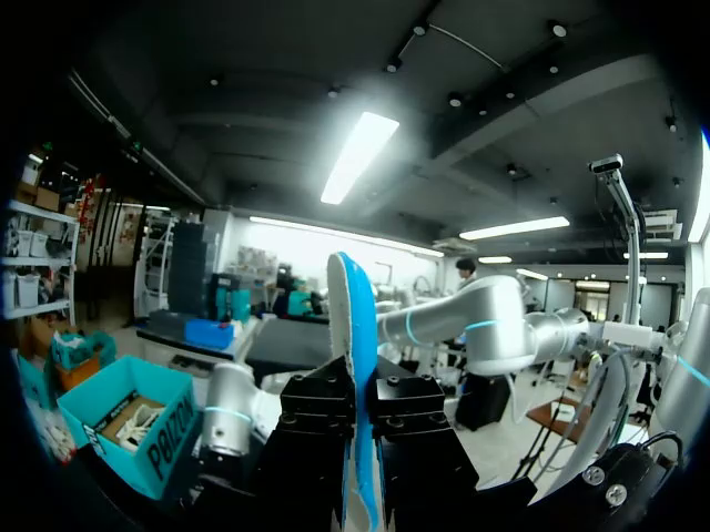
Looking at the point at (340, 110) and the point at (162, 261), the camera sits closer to the point at (340, 110).
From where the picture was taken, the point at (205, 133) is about 2.44 m away.
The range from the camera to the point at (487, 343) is 0.35 m.
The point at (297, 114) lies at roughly 2.08 m from the camera.
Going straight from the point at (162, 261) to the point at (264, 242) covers 2.34 m.
